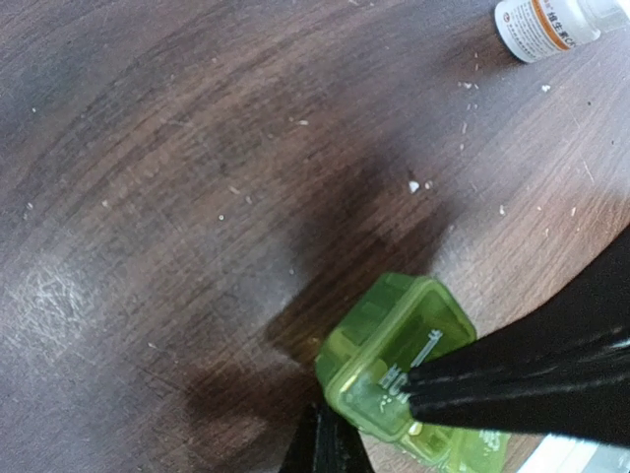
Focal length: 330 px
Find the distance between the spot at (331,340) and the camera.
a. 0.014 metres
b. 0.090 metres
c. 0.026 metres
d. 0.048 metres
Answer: b
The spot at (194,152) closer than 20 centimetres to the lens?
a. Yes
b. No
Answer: a
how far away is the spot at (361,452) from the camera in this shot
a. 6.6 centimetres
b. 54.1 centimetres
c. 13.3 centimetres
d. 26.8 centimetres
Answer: a
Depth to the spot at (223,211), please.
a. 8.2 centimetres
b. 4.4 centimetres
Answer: a
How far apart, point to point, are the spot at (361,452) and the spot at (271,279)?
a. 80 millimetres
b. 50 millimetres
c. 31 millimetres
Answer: b
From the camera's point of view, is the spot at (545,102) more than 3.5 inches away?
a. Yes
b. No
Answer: a
